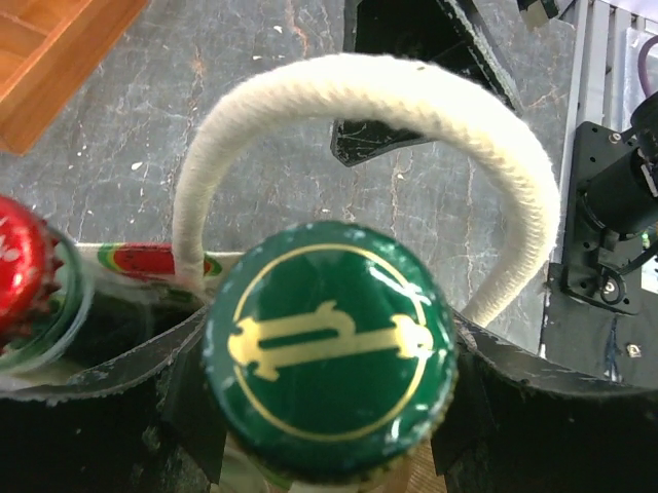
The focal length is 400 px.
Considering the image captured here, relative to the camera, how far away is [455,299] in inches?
12.97

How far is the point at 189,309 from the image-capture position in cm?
16.5

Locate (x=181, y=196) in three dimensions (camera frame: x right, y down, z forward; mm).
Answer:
(-45, -14, 117)

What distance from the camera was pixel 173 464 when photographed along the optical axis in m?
0.08

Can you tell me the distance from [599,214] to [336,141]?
30.7 cm

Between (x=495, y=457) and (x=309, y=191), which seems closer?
(x=495, y=457)

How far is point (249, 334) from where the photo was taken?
0.07 metres

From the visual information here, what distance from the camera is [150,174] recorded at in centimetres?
33.0

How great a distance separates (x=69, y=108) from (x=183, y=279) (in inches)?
11.19

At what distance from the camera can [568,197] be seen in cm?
38.9

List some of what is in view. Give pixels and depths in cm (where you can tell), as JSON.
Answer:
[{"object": "red cap", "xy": [19, 262]}, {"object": "green-capped bottle", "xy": [329, 344], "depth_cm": 7.0}]

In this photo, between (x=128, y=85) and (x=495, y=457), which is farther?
(x=128, y=85)

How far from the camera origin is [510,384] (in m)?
0.07

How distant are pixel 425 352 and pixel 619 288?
357mm

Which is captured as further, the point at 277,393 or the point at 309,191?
the point at 309,191

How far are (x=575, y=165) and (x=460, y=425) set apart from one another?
1.276 feet

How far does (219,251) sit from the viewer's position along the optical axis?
315 millimetres

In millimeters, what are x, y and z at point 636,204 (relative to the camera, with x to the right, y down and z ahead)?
(251, -34, 330)
